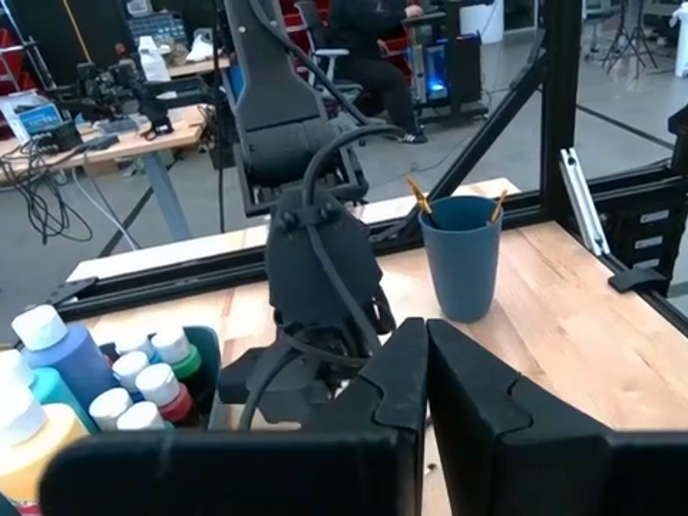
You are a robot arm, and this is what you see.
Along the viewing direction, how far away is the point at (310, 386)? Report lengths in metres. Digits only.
0.28
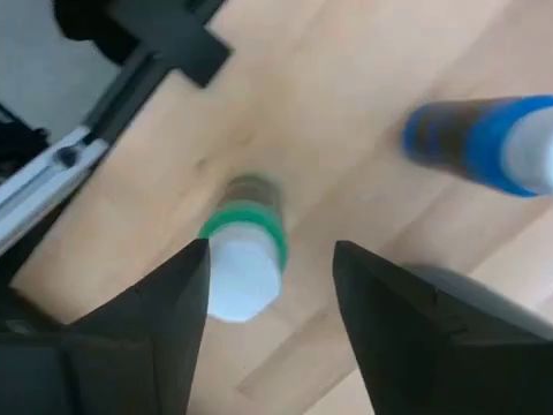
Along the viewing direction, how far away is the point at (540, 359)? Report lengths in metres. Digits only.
0.04
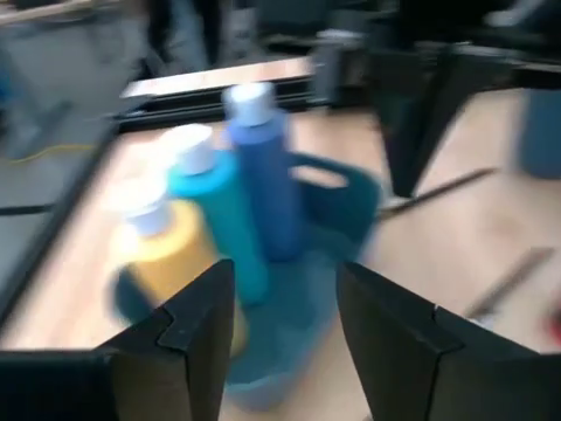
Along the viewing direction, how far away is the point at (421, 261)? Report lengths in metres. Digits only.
0.34
